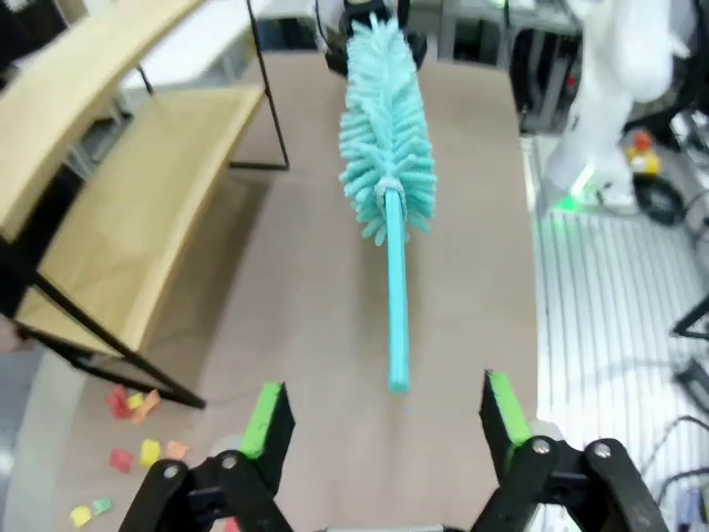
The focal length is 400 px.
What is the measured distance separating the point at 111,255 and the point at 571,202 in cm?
82.0

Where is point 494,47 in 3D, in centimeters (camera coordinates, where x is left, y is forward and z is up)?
(-83.4, 212.9, 139.9)

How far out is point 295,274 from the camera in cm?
54.3

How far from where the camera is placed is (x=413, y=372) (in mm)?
465

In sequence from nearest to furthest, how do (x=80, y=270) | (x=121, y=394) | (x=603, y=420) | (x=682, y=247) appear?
1. (x=80, y=270)
2. (x=121, y=394)
3. (x=603, y=420)
4. (x=682, y=247)

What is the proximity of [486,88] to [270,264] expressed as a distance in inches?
23.19

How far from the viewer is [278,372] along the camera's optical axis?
1.540ft

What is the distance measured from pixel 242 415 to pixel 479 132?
1.997ft

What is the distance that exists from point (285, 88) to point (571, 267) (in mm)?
684

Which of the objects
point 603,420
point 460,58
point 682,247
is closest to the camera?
point 603,420

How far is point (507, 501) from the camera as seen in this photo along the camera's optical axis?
77mm

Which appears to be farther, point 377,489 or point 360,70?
point 377,489

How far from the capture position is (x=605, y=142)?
651 mm

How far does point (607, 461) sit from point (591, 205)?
0.815m

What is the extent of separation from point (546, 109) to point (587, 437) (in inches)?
69.70

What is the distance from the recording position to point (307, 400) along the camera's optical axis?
0.451 metres

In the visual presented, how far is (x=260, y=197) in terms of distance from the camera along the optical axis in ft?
2.032

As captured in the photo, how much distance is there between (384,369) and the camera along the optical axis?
0.468 metres

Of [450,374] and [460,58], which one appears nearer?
[450,374]

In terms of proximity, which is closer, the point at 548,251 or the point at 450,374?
the point at 450,374

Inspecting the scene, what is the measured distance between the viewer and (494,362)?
466mm

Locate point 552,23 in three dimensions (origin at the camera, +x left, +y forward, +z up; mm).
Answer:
(-828, 1358, 1072)

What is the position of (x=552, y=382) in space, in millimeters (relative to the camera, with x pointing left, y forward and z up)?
(-310, 583, -177)
